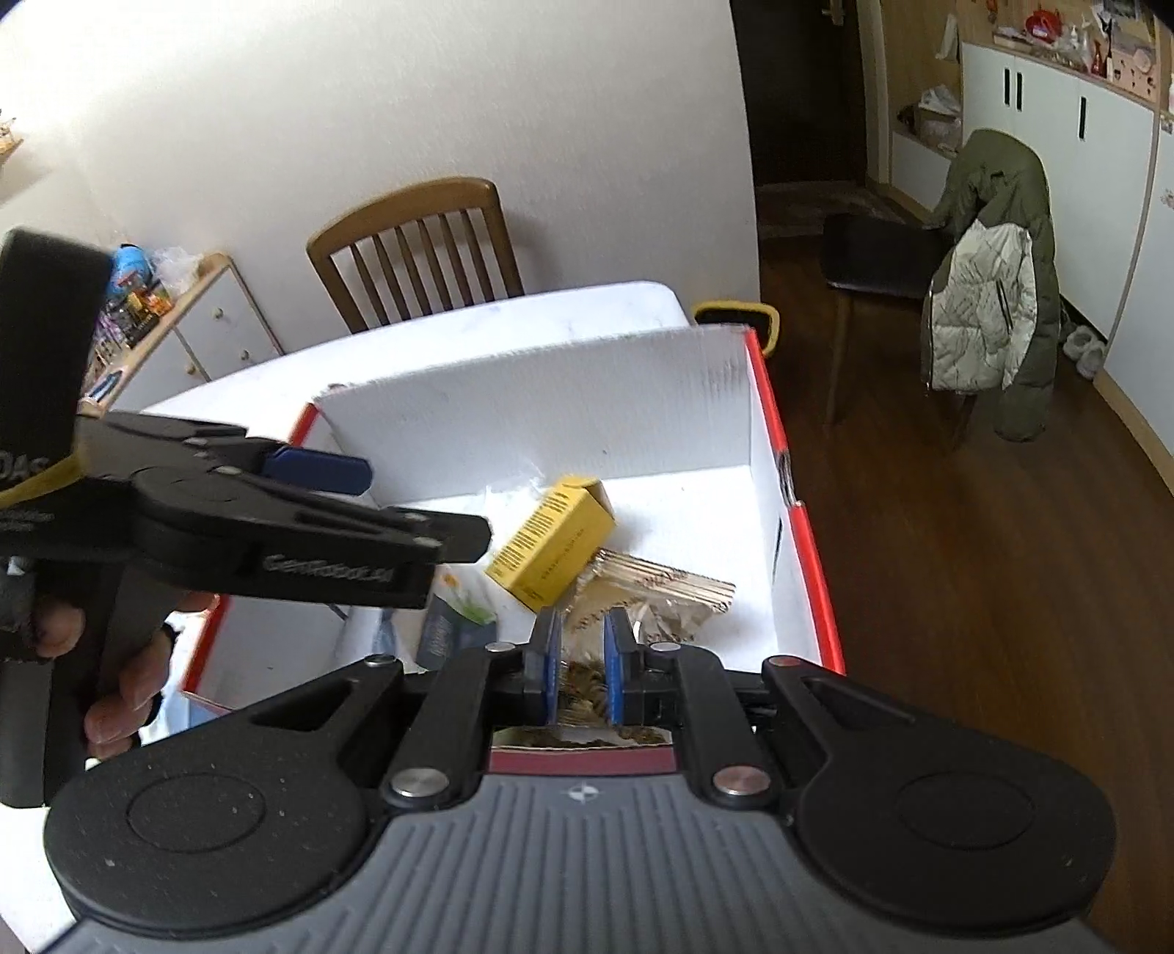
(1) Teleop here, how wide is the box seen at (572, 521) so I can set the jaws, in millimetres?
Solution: The box seen at (572, 521): about 41 millimetres.
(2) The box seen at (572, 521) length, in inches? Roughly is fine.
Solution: I'd say 3 inches.
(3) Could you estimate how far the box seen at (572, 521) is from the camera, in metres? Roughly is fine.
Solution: Looks like 0.30 metres.
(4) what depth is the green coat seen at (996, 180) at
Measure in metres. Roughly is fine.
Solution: 0.76 metres, roughly.
